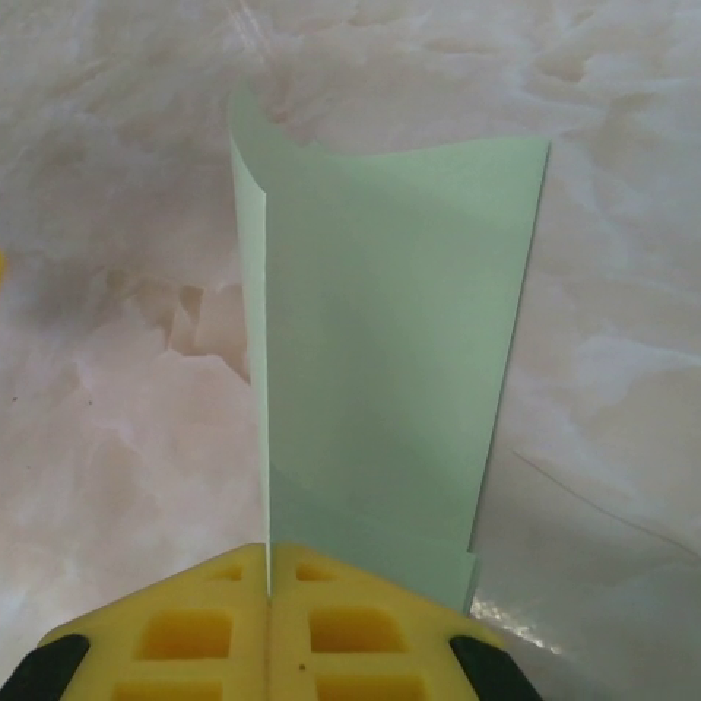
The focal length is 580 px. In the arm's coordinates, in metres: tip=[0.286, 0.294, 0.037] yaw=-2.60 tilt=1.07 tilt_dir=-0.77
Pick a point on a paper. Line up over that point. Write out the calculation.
Paper: at (384, 262)
Spot straight below the gripper: (330, 597)
Gap right in the picture ≈ 0.021 m
Gap up in the picture ≈ 0.075 m
Picture right, in the arm's axes = (cos(yaw), sin(yaw)) = (cos(-2.60), sin(-2.60)) = (-0.857, -0.516)
Picture up, in the arm's axes = (-sin(yaw), cos(yaw)) = (0.516, -0.857)
Move = gap right × picture right + gap up × picture up = 0.021 × (-0.857, -0.516) + 0.075 × (0.516, -0.857) = (0.021, -0.075) m
Target = tip + move = (0.286, 0.294) + (0.021, -0.075) = (0.307, 0.219) m
Distance to move = √(0.021² + (-0.075)²) = 0.078 m
Lined up before the move (within 0.02 m)? 0.078 ≥ 0.02, so no
